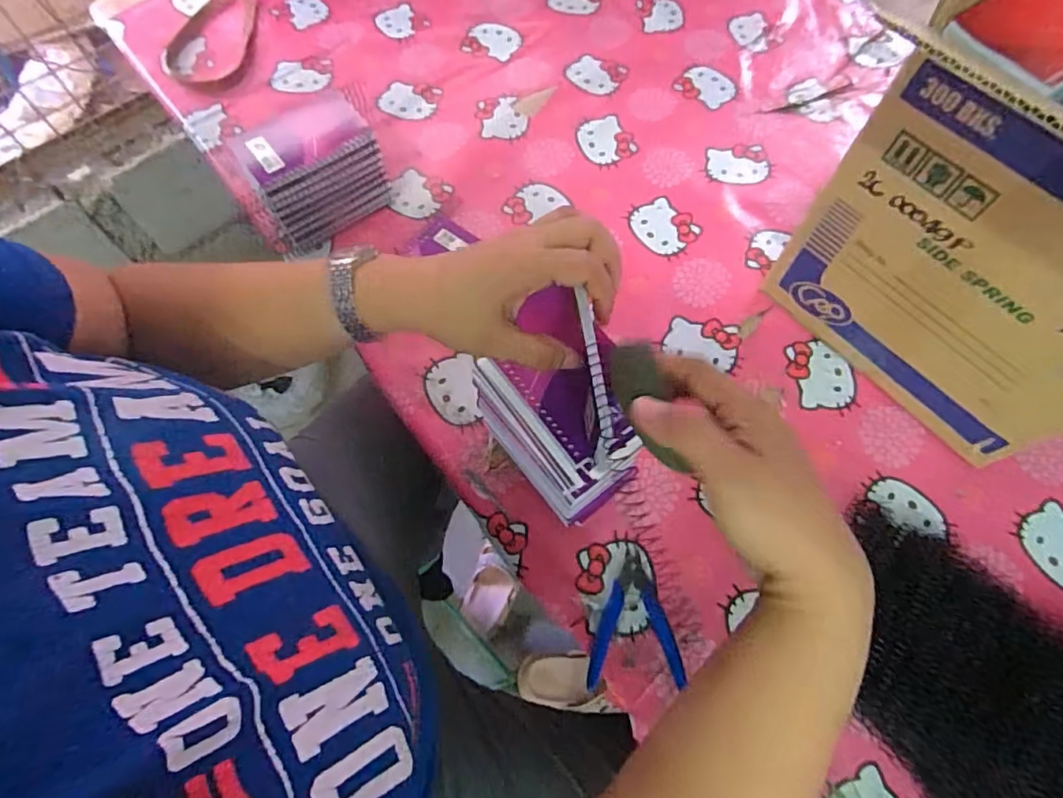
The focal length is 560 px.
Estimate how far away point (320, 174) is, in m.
0.585
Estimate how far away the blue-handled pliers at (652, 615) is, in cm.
49.8
